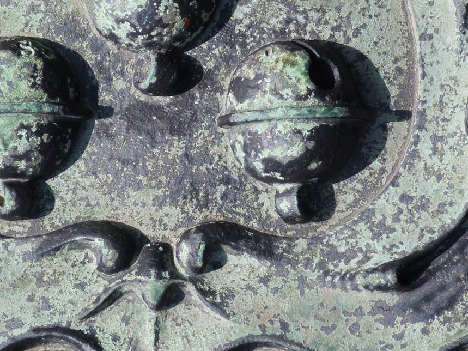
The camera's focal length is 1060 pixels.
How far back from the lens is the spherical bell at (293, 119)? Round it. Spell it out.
thirty-six centimetres
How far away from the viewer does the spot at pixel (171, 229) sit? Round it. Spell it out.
thirty-eight centimetres
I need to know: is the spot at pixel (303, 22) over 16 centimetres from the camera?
yep
